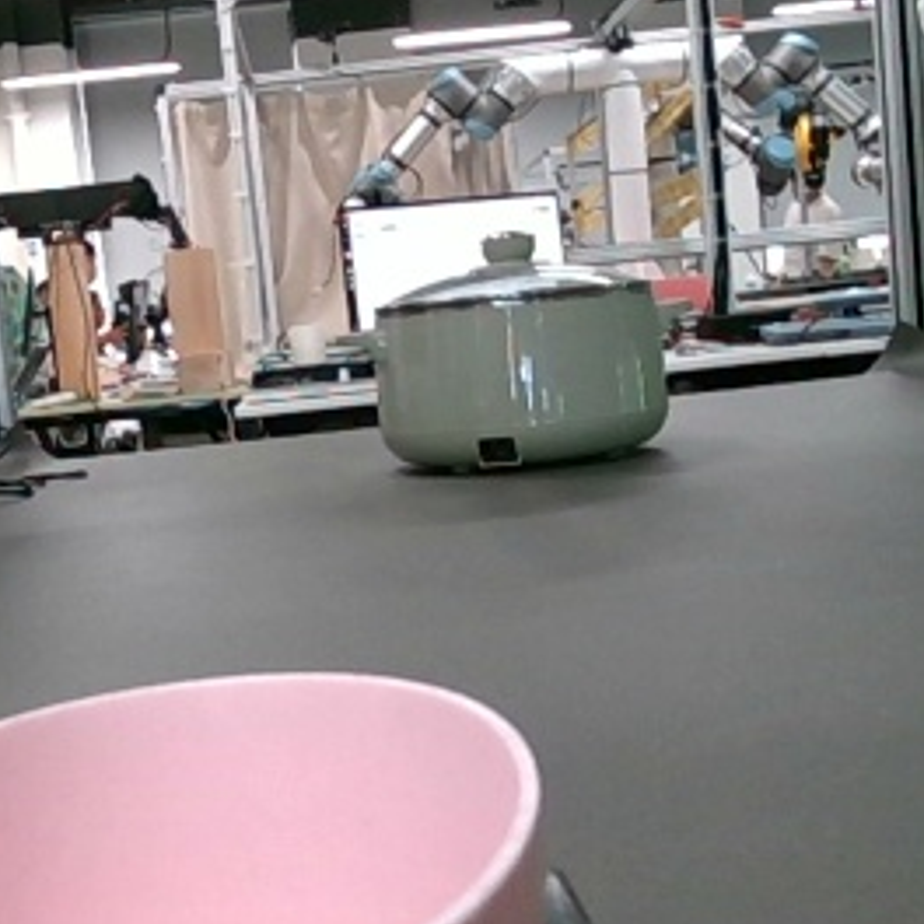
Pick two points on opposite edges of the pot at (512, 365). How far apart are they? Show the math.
True size ~ 23.2 cm
Opposite edges: (378, 364), (660, 336)
Size in pixels = sqrt((660 - 378)**2 + (364 - 336)**2) = 283 px
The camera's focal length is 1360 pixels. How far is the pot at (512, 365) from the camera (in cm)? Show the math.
Depth = focal length * true size / size in pixels = 1360 * 23.2 / 283 = 111.5 cm
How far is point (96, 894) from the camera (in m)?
0.160
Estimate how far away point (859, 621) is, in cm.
50.7
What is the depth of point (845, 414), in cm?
124.2
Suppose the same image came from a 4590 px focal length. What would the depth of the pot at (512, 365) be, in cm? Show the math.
Depth = focal length * true size / size in pixels = 4590 * 23.2 / 283 = 376.3 cm
